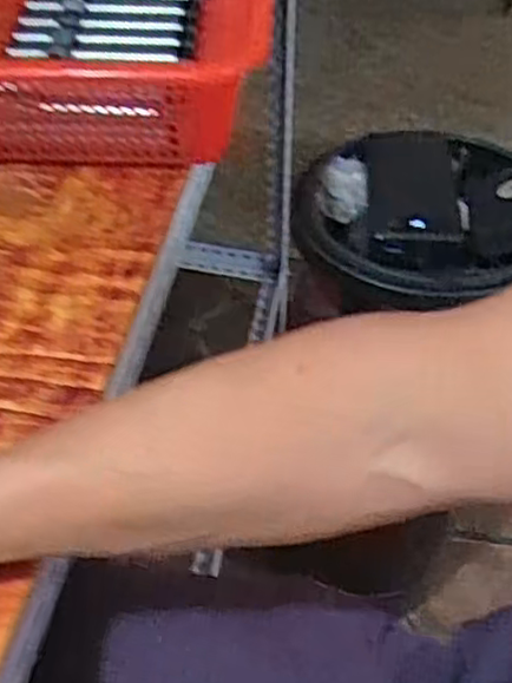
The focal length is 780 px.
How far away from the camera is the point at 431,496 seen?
0.302 meters

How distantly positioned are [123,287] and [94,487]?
0.704ft

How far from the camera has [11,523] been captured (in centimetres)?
32.3

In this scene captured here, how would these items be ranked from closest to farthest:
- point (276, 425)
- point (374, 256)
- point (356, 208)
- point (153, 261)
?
point (276, 425), point (153, 261), point (374, 256), point (356, 208)

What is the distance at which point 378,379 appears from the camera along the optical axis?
29.4 centimetres

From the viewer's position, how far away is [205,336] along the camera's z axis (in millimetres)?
1322

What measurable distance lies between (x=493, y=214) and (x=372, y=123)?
147.2 cm

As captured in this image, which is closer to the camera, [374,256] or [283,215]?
[374,256]

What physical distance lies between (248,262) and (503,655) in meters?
0.982

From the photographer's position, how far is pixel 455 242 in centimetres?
63.5

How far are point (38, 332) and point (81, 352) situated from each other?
0.112 feet

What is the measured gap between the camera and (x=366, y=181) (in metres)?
0.726

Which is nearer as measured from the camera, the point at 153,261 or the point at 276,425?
the point at 276,425

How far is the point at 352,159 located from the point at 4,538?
0.514 meters

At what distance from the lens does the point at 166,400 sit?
1.064 ft

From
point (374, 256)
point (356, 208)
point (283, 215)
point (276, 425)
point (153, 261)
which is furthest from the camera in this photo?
point (283, 215)

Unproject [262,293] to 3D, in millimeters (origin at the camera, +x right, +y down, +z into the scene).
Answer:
(10, -76, 1322)

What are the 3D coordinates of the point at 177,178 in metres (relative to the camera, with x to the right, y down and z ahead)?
(-0.058, -0.116, 0.587)

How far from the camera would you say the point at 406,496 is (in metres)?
0.304

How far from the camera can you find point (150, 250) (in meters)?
0.538

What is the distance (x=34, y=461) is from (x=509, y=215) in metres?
0.456

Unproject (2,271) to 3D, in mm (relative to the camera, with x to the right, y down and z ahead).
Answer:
(-169, -45, 523)

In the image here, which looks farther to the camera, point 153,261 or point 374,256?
point 374,256
